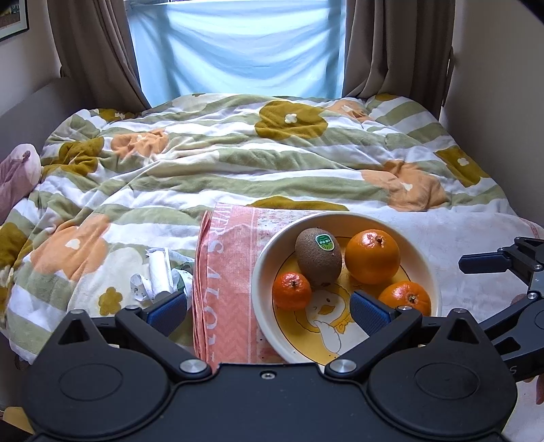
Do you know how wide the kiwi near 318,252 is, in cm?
Close to 4.7 cm.
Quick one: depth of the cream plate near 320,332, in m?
0.233 m or so.
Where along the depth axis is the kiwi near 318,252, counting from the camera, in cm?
24.9 cm or so.
